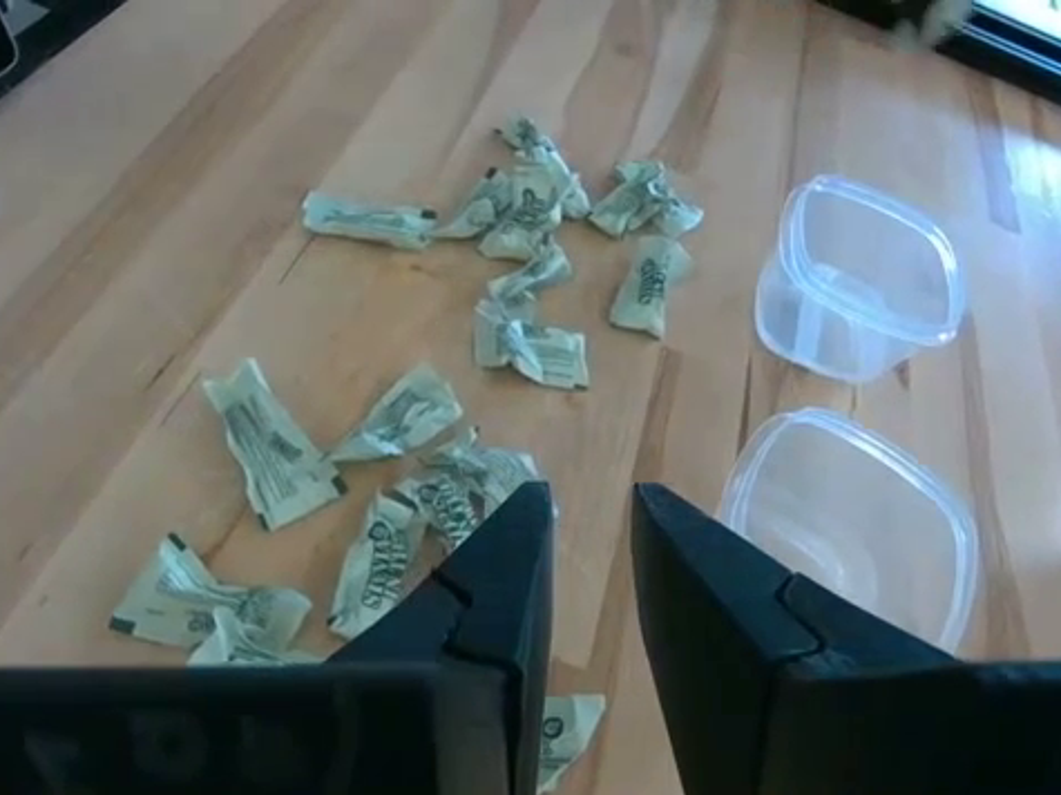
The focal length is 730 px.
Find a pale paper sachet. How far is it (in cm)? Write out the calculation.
Pixel: (291, 479)
Endpoints: (236, 373), (307, 514)
Span in the image = sqrt((307 - 236)^2 + (514 - 373)^2) = 158 px
Real span ≈ 5.9 cm
Distance from the camera = focal length * real span / span in the image = 730 * 5.9 / 158 = 27.3 cm
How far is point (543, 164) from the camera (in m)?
0.363
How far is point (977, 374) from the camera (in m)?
0.387
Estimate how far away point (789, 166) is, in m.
0.444
